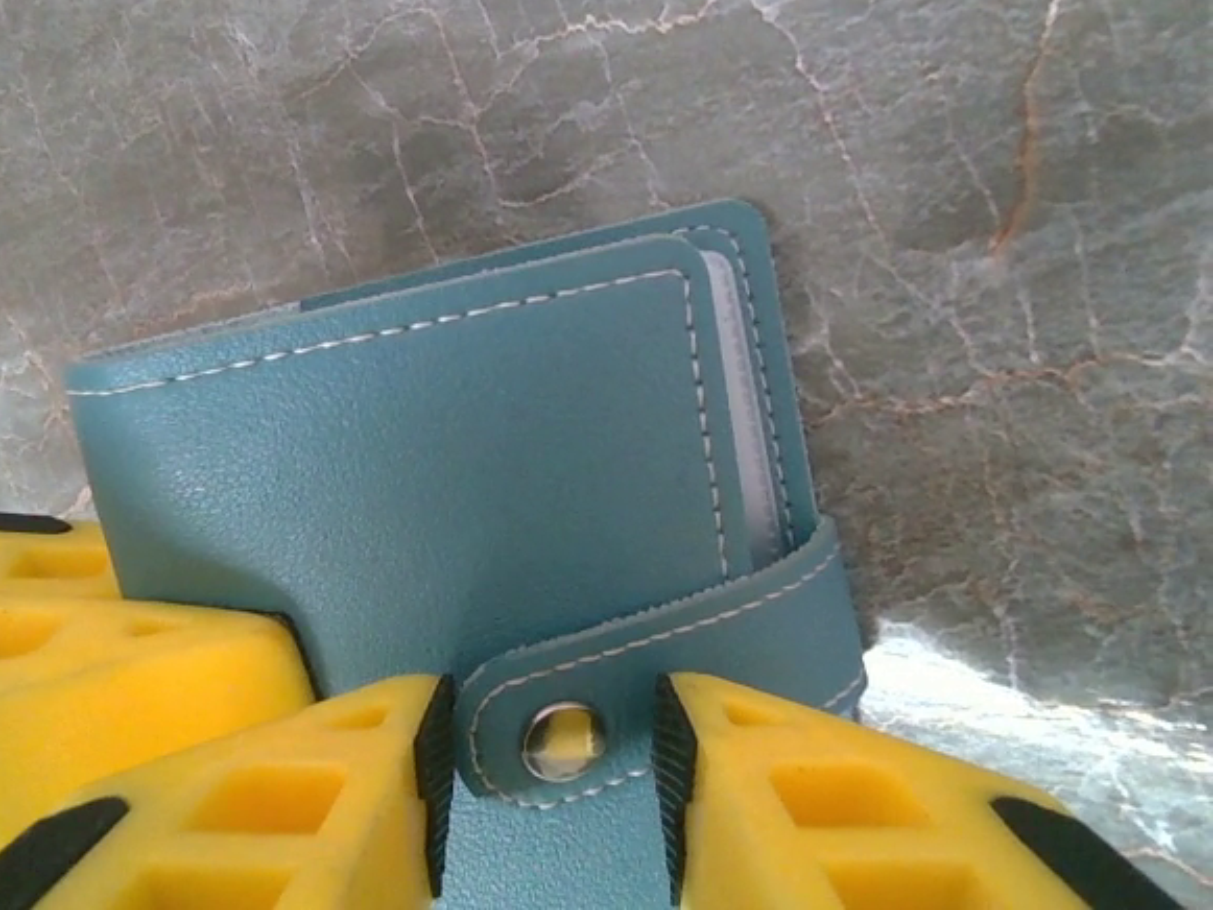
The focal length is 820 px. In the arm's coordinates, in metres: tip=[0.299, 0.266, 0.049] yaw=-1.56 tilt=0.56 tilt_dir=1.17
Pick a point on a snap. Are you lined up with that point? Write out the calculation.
Snap: at (564, 739)
Spot straight below the gripper: (556, 709)
Offset right in the image ≈ 0.003 m
Offset up in the image ≈ -0.001 m
Image right, in the arm's axes = (cos(yaw), sin(yaw)) = (cos(-1.56), sin(-1.56)) = (0.011, -1.000)
Image up, in the arm's axes = (-sin(yaw), cos(yaw)) = (1.000, 0.011)
Move = offset right * image right + offset up * image up = 0.003 * (0.011, -1.000) + (-0.001) * (1.000, 0.011) = (-0.001, -0.003) m
Goal = tip + move = (0.299, 0.266) + (-0.001, -0.003) = (0.298, 0.263) m
Length of the move = sqrt((-0.001)^2 + (-0.003)^2) = 0.003 m
Lined up (within 0.02 m)? 0.003 < 0.02, so yes
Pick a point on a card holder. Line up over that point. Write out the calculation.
Card holder: at (420, 470)
Spot straight below the gripper: (556, 709)
Offset right in the image ≈ -0.014 m
Offset up in the image ≈ 0.028 m
Image right, in the arm's axes = (cos(yaw), sin(yaw)) = (cos(-1.56), sin(-1.56)) = (0.011, -1.000)
Image up, in the arm's axes = (-sin(yaw), cos(yaw)) = (1.000, 0.011)
Move = offset right * image right + offset up * image up = -0.014 * (0.011, -1.000) + 0.028 * (1.000, 0.011) = (0.028, 0.014) m
Goal = tip + move = (0.299, 0.266) + (0.028, 0.014) = (0.327, 0.280) m
Length of the move = sqrt(0.028^2 + 0.014^2) = 0.031 m
Lined up before moving (within 0.02 m)? 0.031 >= 0.02, so no
